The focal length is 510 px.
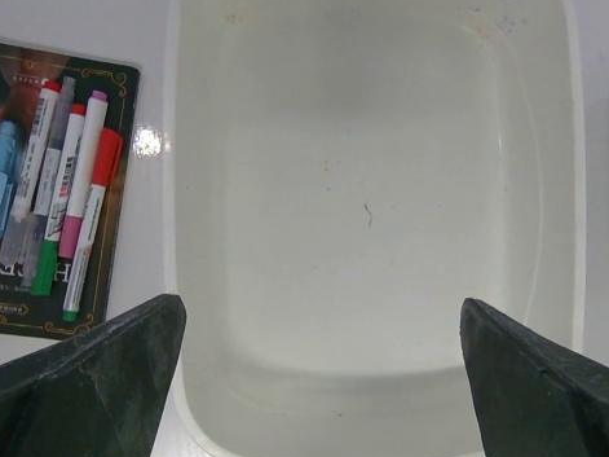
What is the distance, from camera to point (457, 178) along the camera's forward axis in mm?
407

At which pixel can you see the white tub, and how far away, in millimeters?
[188, 127], 350 millimeters

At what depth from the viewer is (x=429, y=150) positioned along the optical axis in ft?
1.334

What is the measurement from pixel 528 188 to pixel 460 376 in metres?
0.164

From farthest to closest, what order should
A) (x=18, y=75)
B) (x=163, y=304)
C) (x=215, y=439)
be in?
(x=18, y=75) > (x=215, y=439) > (x=163, y=304)

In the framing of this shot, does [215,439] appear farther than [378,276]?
No

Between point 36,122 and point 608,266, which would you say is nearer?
point 36,122

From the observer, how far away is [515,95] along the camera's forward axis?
0.405 metres

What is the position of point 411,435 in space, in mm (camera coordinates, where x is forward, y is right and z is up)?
(350, 76, -147)

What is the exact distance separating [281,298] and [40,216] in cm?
18.4

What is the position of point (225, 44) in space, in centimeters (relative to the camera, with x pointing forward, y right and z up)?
(39.9, -6.0, 14.1)

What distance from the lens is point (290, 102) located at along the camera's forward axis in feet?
1.320

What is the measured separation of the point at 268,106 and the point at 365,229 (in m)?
0.123

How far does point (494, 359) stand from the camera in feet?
0.375

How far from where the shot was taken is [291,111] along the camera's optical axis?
1.320ft

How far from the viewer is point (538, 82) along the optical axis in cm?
37.3

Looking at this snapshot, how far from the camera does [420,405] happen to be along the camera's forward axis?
0.386m

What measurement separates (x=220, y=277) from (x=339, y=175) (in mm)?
122
